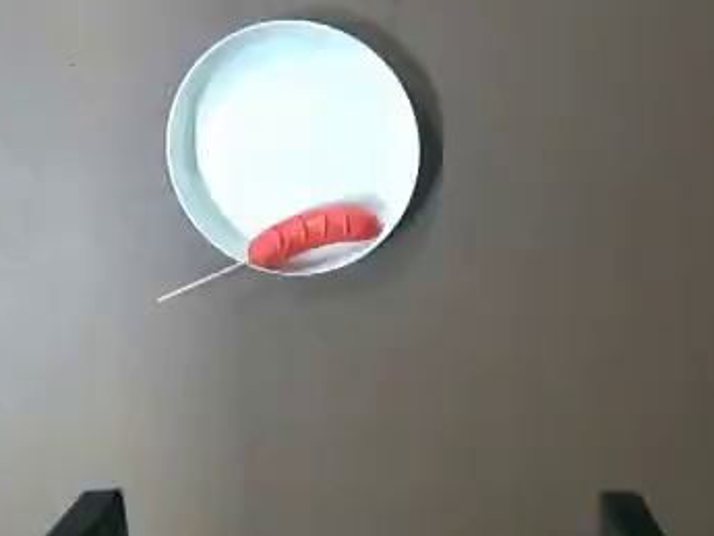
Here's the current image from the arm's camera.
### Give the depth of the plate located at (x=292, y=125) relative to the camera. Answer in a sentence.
From the lens, the plate located at (x=292, y=125) is about 0.592 meters away.

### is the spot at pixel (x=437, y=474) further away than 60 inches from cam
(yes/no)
no

